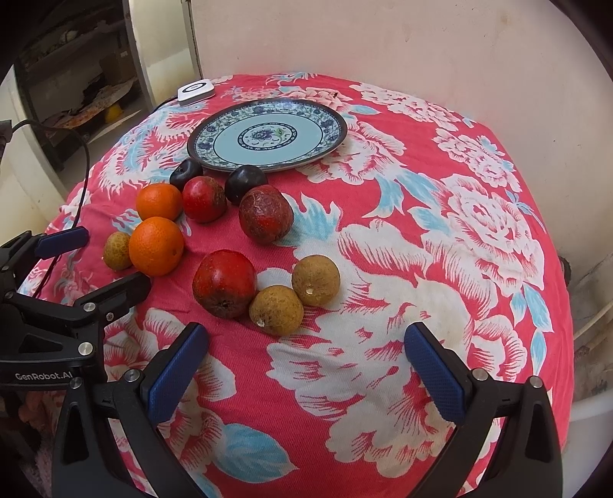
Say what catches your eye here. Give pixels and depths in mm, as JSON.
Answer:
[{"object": "patterned plate", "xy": [268, 135], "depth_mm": 201}]

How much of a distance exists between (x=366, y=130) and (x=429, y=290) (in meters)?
0.18

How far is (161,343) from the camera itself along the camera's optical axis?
0.10 m

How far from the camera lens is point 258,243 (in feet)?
0.43

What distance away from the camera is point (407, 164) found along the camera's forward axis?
186mm

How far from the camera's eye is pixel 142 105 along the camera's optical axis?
1667mm

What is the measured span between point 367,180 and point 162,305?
166 millimetres

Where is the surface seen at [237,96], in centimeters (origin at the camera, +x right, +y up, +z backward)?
(-10.1, 23.5, -27.4)

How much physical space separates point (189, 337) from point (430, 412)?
0.12 meters

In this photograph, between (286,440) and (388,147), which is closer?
(286,440)

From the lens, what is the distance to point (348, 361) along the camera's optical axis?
105 mm

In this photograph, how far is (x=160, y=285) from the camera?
0.12 metres

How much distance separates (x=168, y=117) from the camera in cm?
25.5

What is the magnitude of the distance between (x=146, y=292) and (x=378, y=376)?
137mm

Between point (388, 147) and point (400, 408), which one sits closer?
point (400, 408)

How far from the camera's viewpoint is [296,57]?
0.952 feet

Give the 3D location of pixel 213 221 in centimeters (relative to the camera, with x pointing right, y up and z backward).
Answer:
(-6.2, 2.4, -14.8)
